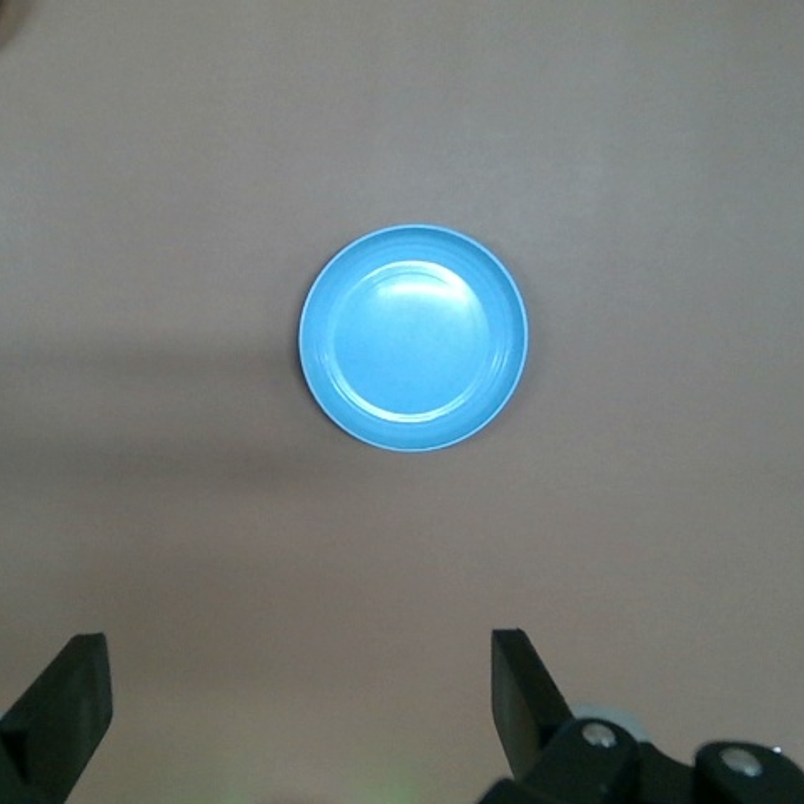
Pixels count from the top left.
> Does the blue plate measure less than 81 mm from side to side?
No
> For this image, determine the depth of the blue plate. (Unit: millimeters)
574 mm
